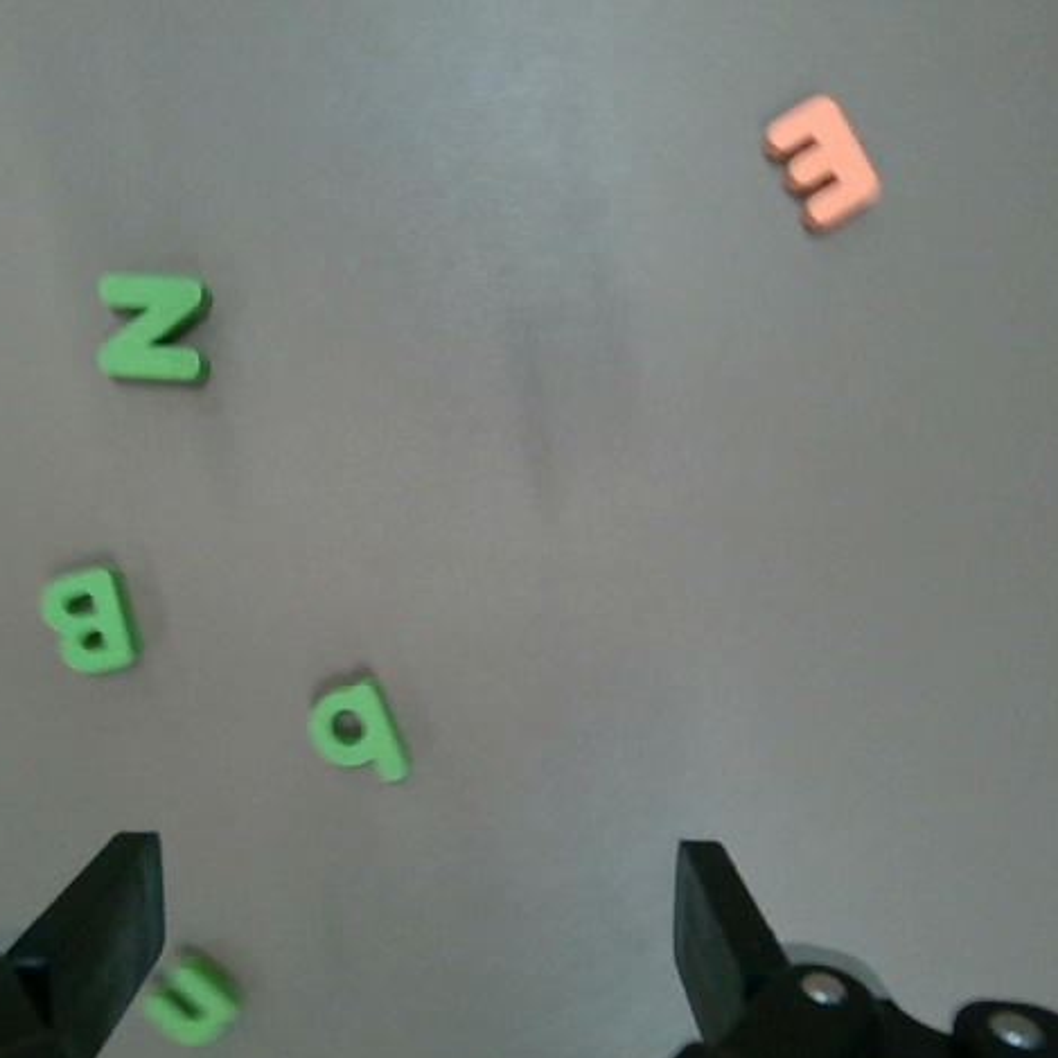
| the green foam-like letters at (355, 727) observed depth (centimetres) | 27.9 |
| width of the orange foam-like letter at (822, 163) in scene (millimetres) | 22 |
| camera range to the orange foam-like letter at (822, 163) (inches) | 9.6 |
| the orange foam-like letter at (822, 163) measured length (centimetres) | 3.4 |
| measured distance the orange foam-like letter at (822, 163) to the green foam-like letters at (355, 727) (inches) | 8.5 |
